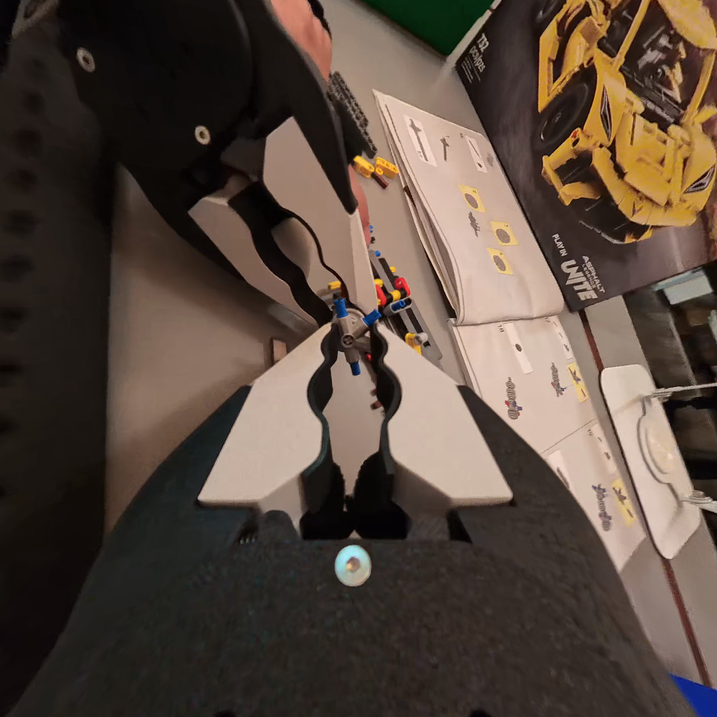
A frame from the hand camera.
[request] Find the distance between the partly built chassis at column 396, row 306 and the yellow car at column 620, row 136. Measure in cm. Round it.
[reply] 34
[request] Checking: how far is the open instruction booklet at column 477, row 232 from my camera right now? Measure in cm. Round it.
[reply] 32
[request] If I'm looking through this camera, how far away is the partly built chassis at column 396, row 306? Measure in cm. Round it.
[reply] 20
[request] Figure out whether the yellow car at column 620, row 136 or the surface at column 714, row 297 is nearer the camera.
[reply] yellow car at column 620, row 136
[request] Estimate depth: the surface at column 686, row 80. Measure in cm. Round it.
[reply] 27
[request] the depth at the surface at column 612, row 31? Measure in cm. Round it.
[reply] 30
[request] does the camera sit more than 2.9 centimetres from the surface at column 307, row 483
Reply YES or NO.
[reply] YES
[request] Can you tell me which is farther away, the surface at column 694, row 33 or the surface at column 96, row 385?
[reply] surface at column 694, row 33
